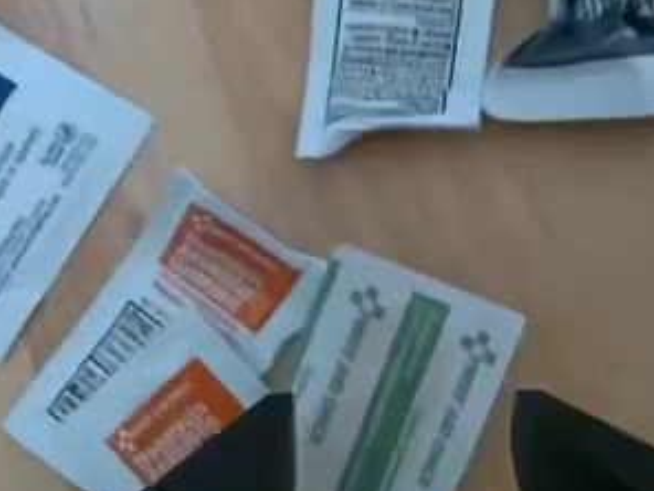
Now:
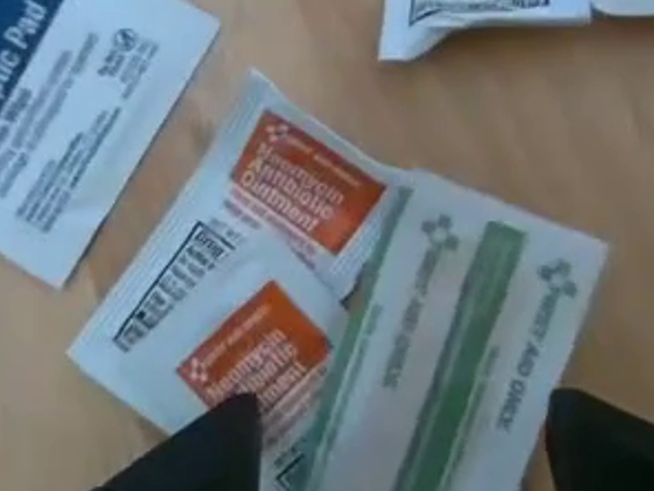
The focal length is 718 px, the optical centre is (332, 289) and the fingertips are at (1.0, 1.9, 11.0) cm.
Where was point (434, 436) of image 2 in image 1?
out of view
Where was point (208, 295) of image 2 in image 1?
[138, 369]
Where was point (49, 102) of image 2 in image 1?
out of view
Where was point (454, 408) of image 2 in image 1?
[375, 467]
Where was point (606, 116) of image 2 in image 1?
[504, 204]
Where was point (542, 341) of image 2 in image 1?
[462, 405]
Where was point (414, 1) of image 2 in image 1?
[329, 103]
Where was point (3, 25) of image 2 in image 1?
out of view
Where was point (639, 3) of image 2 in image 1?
[527, 109]
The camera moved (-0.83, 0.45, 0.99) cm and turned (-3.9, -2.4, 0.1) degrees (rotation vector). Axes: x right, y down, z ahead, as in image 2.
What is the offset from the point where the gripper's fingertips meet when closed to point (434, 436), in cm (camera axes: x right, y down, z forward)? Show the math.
Match in image 1: out of view, so can't triangulate
Depth ≈ 10.9 cm
Right of the camera = (x − centre x) × depth / focal length = (434 − 332) × 10.9 / 718 = 1.5 cm
Down from the camera = (y − centre y) × depth / focal length = (436 − 289) × 10.9 / 718 = 2.2 cm
Offset = (right, down, depth) − fingertips = (1.5, 2.2, 10.9) − (1.0, 1.9, 11.0) = (0.5, 0.3, -0.1) cm
Between the fingers? yes
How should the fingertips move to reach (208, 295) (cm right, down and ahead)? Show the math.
Match in image 1: (138, 369)
Lens distortion: small
Without the rotation = (138, 369) rotated by (3.9, 2.4, -0.1) degrees = (171, 320)
Parallax in x = 171 − 208 = -37 px
Pixels from centre = 171 − 332 = -161 px
Depth = (focal length × move right − pixels from centre × move ahead) / parallax = (718 × (-0.83) − (-161) × 0.99) / (-37) = (-595.94 − (-159.39)) / (-37) = -436.55 / (-37) = 11.8 cm
Right of the camera = (x − centre x) × depth / focal length = (208 − 332) × 11.8 / 718 = -2.0 cm
Down from the camera = (y − centre y) × depth / focal length = (295 − 289) × 11.8 / 718 = 0.1 cm
Offset = (right, down, depth) − fingertips = (-2.0, 0.1, 11.8) − (1.0, 1.9, 11.0) = (-3.0, -1.8, 0.8) cm
Between the fingers? maybe
